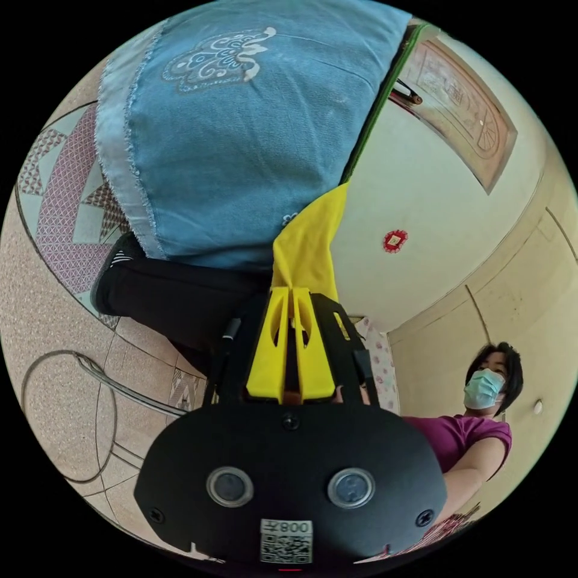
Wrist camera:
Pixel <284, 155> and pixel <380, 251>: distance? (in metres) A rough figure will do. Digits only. 2.2
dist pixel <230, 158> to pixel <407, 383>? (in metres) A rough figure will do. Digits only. 4.4
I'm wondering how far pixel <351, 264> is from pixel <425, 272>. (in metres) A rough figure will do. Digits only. 1.3
